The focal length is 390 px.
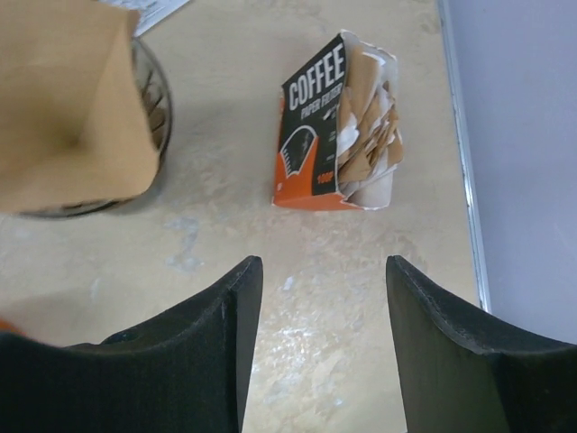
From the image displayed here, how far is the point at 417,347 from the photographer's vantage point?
95 mm

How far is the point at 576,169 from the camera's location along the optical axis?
0.390 meters

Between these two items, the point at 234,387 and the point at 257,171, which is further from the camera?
the point at 257,171

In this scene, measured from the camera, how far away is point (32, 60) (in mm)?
195

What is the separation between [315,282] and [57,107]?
29.4 centimetres

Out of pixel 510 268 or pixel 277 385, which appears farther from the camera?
pixel 510 268

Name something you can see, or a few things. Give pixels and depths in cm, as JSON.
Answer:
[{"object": "holder", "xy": [153, 99], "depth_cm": 20.2}, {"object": "filter", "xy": [33, 99], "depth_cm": 21.4}]

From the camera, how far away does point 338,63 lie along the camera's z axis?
12.64 inches

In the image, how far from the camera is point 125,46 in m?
0.188

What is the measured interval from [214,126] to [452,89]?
1.038 ft

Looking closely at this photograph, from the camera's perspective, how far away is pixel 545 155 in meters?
0.426

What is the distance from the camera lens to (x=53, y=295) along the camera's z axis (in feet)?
1.232

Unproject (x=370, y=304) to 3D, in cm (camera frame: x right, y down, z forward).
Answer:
(9.6, 10.4, 45.3)

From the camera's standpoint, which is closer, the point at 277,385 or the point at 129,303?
the point at 129,303

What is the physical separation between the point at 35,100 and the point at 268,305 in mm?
282

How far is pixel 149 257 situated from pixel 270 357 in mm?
163

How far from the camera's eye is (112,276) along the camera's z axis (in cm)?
38.8

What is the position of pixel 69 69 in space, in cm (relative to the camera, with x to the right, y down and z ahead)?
(-10.9, -7.4, 20.8)
